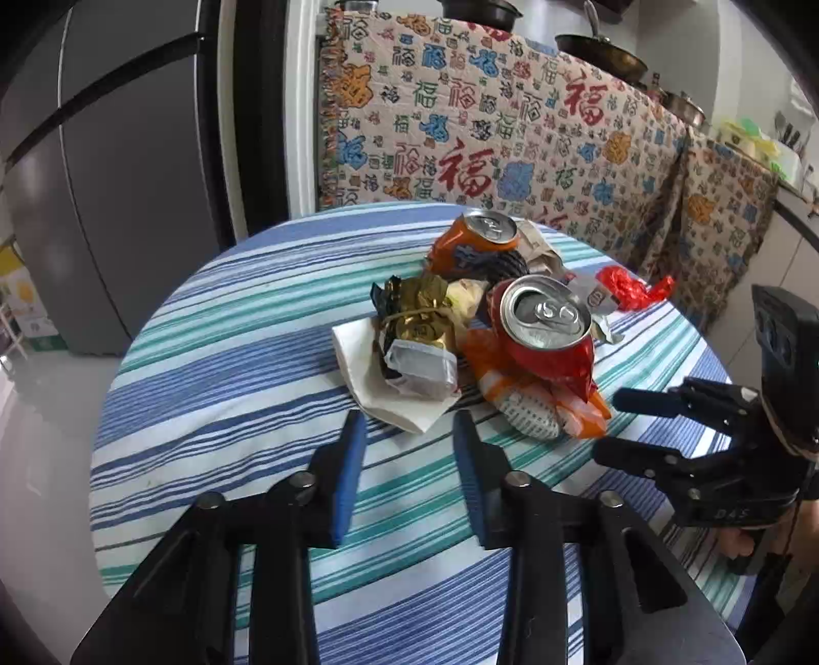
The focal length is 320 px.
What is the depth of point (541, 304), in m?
0.16
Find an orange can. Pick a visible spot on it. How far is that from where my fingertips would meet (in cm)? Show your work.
Where the fingertips would meet: pixel (407, 425), depth ~ 13.1 cm
Orange can: pixel (476, 236), depth ~ 24.4 cm
Forward = object depth - fingertip depth = 24.4 - 13.1 = 11.3 cm
Right of the fingertips ~ 5.5 cm
Down from the fingertips ~ -12.0 cm
Distance = sqrt(forward**2 + right**2 + down**2) = sqrt(11.3**2 + 5.5**2 + (-12.0)**2) = 17.4 cm
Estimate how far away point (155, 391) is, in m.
0.17
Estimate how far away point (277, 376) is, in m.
0.20
